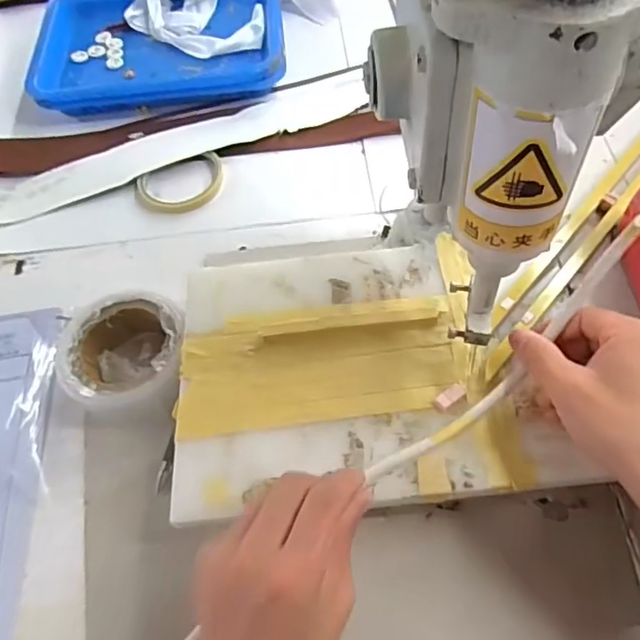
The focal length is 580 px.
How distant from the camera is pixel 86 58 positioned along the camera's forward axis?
2.247 feet

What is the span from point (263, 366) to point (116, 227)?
248mm

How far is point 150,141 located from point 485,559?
1.669 ft

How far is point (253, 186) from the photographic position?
23.36 inches

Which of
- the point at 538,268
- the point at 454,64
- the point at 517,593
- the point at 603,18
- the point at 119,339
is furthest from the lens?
the point at 119,339

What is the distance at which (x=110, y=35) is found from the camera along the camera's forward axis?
27.63 inches

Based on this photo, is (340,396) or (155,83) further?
(155,83)

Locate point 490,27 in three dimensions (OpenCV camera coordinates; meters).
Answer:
(0.058, -0.100, 0.191)

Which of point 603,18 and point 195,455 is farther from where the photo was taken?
point 195,455

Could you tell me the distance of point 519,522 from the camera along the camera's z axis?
0.42 metres

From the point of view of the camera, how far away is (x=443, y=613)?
1.304 ft

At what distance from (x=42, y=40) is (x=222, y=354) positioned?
483 mm

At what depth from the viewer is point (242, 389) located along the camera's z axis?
0.42 meters

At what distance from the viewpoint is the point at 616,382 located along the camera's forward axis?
1.056 feet

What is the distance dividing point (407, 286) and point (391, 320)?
4.0 centimetres

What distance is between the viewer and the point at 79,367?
0.46m

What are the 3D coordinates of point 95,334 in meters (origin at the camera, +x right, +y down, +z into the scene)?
(-0.179, 0.010, 0.483)

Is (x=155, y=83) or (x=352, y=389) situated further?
(x=155, y=83)

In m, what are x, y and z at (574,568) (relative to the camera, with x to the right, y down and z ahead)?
(0.176, 0.171, 0.401)

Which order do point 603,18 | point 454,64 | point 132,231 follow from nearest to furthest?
point 603,18, point 454,64, point 132,231

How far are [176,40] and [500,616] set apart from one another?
666mm

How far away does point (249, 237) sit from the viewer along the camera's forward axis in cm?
56.7

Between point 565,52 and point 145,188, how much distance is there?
49.0cm
